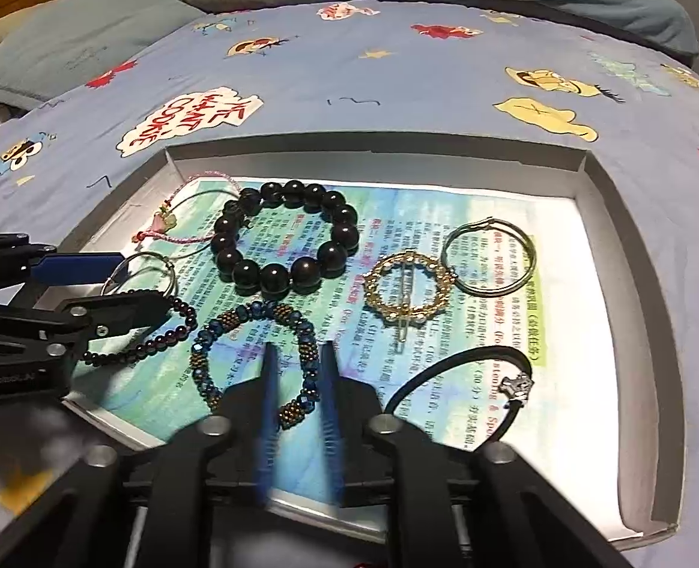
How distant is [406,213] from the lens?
0.662 ft

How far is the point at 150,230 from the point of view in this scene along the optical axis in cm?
21.5

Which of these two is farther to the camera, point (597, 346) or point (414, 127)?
point (414, 127)

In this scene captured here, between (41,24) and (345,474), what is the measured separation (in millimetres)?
1150

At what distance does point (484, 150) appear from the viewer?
19.1cm

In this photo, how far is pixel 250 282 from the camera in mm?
171

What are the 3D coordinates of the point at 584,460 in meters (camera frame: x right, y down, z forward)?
(0.087, 0.064, 0.103)

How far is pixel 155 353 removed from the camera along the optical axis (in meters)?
0.151

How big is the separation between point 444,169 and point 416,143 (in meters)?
0.022

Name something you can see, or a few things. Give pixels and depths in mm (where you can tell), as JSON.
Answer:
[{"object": "gold ring clip", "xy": [411, 288]}, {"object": "thin hoop", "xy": [489, 259]}, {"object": "blue beaded bracelet", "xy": [255, 352]}, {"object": "black bead bracelet", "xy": [284, 238]}, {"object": "shallow grey box", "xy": [618, 207]}, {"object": "charm", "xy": [516, 384], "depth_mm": 128}]

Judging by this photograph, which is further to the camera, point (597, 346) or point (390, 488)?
point (597, 346)

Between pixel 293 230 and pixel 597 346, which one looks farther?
pixel 293 230

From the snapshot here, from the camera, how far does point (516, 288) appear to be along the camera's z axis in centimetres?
15.9

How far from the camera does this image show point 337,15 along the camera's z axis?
66.1 centimetres

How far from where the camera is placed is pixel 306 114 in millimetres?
309

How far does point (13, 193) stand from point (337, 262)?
40.8 centimetres

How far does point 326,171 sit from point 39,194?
12.28 inches

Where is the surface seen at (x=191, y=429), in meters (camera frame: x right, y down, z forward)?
(-0.035, 0.034, 0.075)
